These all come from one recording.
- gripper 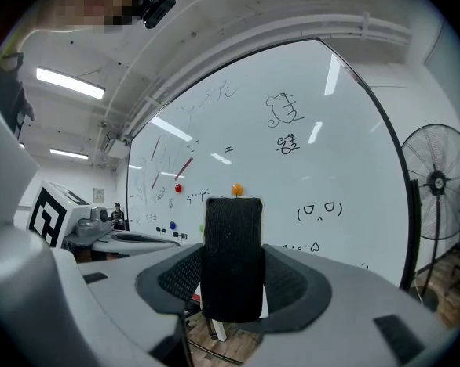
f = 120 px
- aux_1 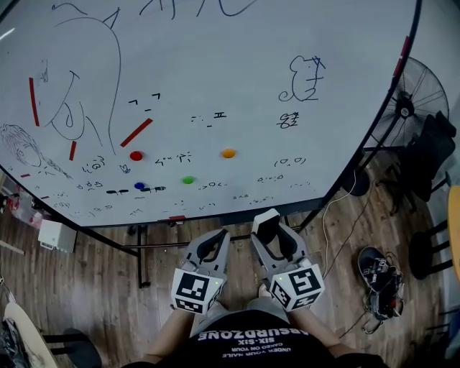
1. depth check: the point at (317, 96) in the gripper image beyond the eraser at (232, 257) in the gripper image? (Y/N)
Y
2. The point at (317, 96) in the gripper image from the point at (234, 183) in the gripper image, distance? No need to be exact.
31 cm
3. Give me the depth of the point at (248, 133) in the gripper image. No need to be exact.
29 cm
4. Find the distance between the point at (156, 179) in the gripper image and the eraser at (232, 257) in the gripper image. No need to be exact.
51 cm
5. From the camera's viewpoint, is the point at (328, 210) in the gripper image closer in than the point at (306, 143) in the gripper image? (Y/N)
Y
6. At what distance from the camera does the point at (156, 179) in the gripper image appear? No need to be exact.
47 cm
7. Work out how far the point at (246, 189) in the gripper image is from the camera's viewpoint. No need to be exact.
28 cm
